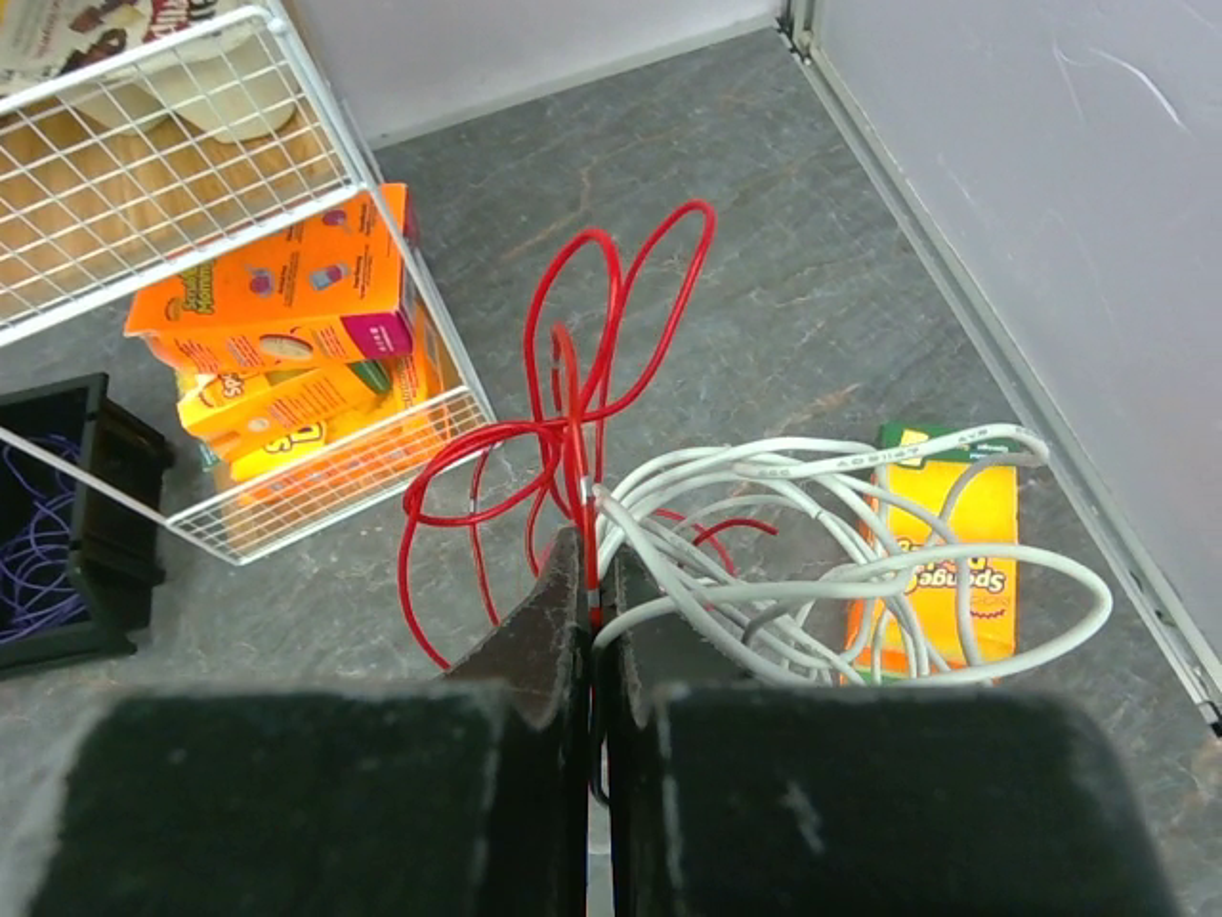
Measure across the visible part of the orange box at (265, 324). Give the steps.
Actual size: about 14.4 cm
Endpoints: (172, 365), (403, 265)
Apparent size = sqrt((403 - 172)^2 + (365 - 265)^2) = 252 px
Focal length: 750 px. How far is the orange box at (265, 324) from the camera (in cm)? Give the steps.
Distance = focal length * actual size / apparent size = 750 * 14.4 / 252 = 42.9 cm
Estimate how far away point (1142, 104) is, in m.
0.373
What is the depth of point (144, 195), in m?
0.294
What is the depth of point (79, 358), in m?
0.599
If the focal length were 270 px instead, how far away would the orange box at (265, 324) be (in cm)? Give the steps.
Distance = focal length * actual size / apparent size = 270 * 14.4 / 252 = 15.4 cm
